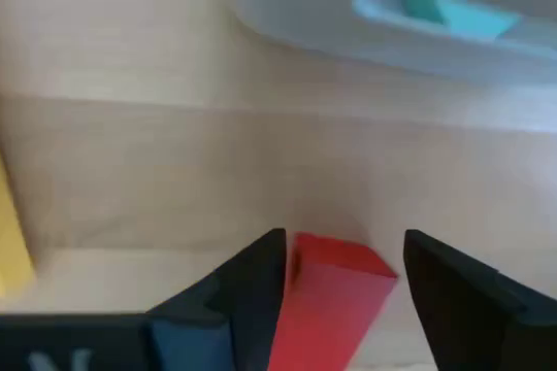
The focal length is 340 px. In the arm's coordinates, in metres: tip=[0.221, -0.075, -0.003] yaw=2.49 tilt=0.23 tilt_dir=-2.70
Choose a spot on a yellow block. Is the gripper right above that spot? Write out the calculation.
Yellow block: at (7, 242)
Spot straight below the gripper: (343, 228)
Error right in the picture: about -0.109 m
Error up in the picture: about 0.000 m
Picture right, in the arm's axes = (cos(yaw), sin(yaw)) = (cos(2.49), sin(2.49)) = (-0.795, 0.606)
Picture up, in the arm's axes = (-sin(yaw), cos(yaw)) = (-0.606, -0.795)
Move = error right * picture right + error up * picture up = -0.109 * (-0.795, 0.606) + 0.000 * (-0.606, -0.795) = (0.087, -0.066) m
New position = tip + move = (0.221, -0.075) + (0.087, -0.066) = (0.308, -0.141) m
Distance to move = sqrt(0.087^2 + (-0.066)^2) = 0.109 m
Lined up (within 0.02 m)? 0.109 >= 0.02, so no
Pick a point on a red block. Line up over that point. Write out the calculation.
Red block: at (334, 299)
Spot straight below the gripper: (343, 228)
Error right in the picture: about -0.006 m
Error up in the picture: about -0.016 m
Picture right, in the arm's axes = (cos(yaw), sin(yaw)) = (cos(2.49), sin(2.49)) = (-0.795, 0.606)
Picture up, in the arm's axes = (-sin(yaw), cos(yaw)) = (-0.606, -0.795)
Move = error right * picture right + error up * picture up = -0.006 * (-0.795, 0.606) + (-0.016) * (-0.606, -0.795) = (0.014, 0.009) m
New position = tip + move = (0.221, -0.075) + (0.014, 0.009) = (0.235, -0.066) m
Distance to move = sqrt(0.014^2 + 0.009^2) = 0.017 m
Already lined up (within 0.02 m)? 0.017 < 0.02, so yes
